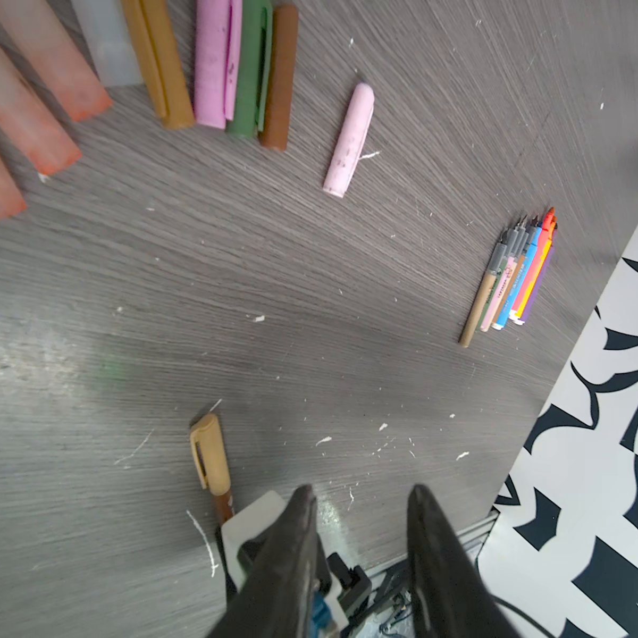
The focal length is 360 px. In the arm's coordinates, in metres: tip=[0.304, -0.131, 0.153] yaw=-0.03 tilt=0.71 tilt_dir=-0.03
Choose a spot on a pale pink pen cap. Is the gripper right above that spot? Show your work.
Pale pink pen cap: pixel (362, 102)
Where the gripper would land: (186, 313)
Gap right in the picture ≈ 0.113 m
Gap up in the picture ≈ 0.093 m
Picture right, in the arm's axes = (cos(yaw), sin(yaw)) = (cos(-0.03), sin(-0.03)) = (1.000, -0.030)
Picture up, in the arm's axes = (-sin(yaw), cos(yaw)) = (0.030, 1.000)
Move = gap right × picture right + gap up × picture up = 0.113 × (1.000, -0.030) + 0.093 × (0.030, 1.000) = (0.116, 0.090) m
New position = tip + move = (0.304, -0.131) + (0.116, 0.090) = (0.420, -0.041) m
Distance to move = √(0.116² + 0.090²) = 0.147 m
Lined up (within 0.02 m)? 0.147 ≥ 0.02, so no
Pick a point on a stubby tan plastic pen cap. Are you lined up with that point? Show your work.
Stubby tan plastic pen cap: pixel (284, 94)
Where the gripper would land: (186, 313)
Gap right in the picture ≈ 0.061 m
Gap up in the picture ≈ 0.097 m
Picture right, in the arm's axes = (cos(yaw), sin(yaw)) = (cos(-0.03), sin(-0.03)) = (1.000, -0.030)
Picture up, in the arm's axes = (-sin(yaw), cos(yaw)) = (0.030, 1.000)
Move = gap right × picture right + gap up × picture up = 0.061 × (1.000, -0.030) + 0.097 × (0.030, 1.000) = (0.064, 0.095) m
New position = tip + move = (0.304, -0.131) + (0.064, 0.095) = (0.368, -0.036) m
Distance to move = √(0.064² + 0.095²) = 0.115 m
Lined up (within 0.02 m)? 0.115 ≥ 0.02, so no
